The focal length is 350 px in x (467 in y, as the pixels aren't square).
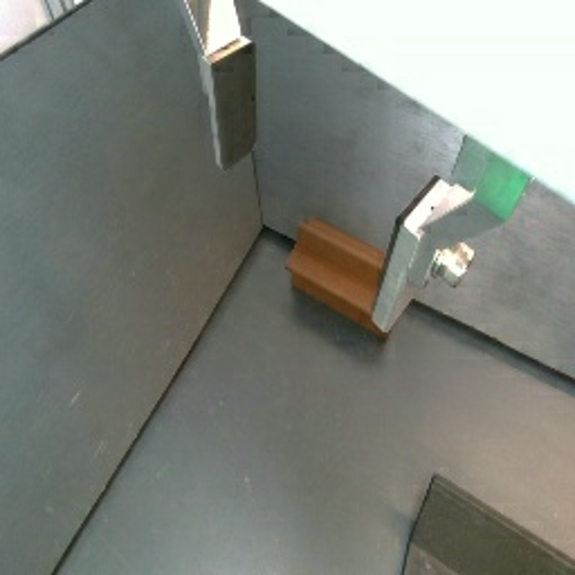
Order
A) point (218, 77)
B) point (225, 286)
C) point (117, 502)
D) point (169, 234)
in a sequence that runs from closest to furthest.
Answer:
1. point (218, 77)
2. point (117, 502)
3. point (169, 234)
4. point (225, 286)

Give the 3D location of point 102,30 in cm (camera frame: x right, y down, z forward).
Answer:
(-14.4, -15.7, 28.1)

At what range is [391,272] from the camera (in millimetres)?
120

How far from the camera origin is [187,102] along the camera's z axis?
1.068ft

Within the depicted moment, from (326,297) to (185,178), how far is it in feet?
0.500

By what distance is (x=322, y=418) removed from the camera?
28.6cm

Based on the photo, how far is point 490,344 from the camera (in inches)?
12.28

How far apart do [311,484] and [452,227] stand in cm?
20.6

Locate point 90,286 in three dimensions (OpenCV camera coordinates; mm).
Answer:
(-143, -2, 263)

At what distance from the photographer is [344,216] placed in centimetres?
34.2

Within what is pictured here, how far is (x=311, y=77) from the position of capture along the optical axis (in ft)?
1.137

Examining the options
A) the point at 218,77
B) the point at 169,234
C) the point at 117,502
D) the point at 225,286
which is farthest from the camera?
the point at 225,286

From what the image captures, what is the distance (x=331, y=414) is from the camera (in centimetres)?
28.8

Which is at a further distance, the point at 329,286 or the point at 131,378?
the point at 329,286

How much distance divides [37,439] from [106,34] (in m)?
0.237

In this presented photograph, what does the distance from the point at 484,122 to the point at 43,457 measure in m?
0.285

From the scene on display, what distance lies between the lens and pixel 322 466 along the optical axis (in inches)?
10.60

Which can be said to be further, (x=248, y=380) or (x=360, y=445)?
(x=248, y=380)

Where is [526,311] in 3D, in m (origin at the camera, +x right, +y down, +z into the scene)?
(0.207, 0.013, 0.293)

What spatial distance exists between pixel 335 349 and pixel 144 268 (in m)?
0.172

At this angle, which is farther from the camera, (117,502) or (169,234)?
(169,234)

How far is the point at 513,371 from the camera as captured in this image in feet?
0.983

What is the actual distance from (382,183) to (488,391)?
0.537ft
